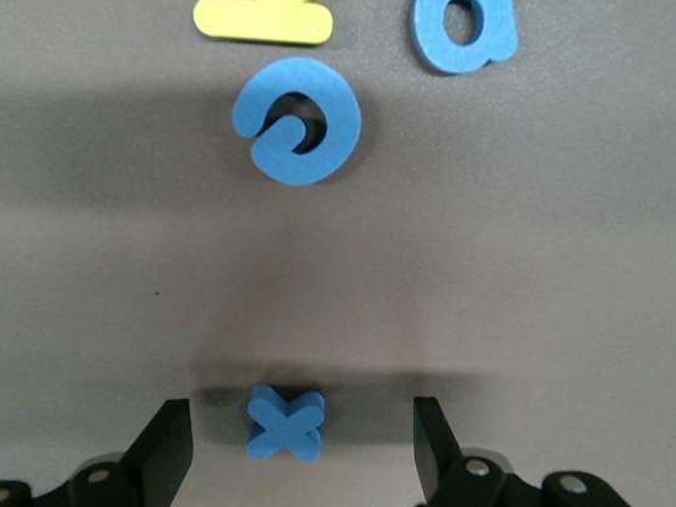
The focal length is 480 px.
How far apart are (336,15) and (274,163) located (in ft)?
0.134

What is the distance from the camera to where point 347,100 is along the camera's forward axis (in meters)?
0.119

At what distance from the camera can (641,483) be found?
166 mm

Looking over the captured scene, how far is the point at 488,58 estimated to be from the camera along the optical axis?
0.382 feet

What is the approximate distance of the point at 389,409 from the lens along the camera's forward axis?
6.16 inches

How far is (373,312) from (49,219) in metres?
0.098

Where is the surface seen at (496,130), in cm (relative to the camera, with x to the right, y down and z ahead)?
(4.3, -3.3, 12.8)

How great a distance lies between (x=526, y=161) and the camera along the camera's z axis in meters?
0.131

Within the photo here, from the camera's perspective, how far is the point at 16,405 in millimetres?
155

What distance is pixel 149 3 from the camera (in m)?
0.117

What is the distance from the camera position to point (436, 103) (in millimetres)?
126

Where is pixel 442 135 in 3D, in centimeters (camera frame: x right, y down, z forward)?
(2.8, -3.2, 12.8)

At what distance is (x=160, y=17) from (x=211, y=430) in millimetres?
126

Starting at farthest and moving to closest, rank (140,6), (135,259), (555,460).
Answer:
(555,460), (135,259), (140,6)

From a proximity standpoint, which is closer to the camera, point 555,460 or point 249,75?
point 249,75

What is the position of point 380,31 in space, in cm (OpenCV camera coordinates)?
(1.1, -5.7, 12.0)

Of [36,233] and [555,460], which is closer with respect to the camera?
[36,233]

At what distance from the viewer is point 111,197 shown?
13.3cm

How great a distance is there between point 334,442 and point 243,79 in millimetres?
118

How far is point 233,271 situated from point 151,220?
28mm

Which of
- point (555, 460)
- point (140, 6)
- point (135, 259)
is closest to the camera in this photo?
point (140, 6)

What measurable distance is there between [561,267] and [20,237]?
0.159m
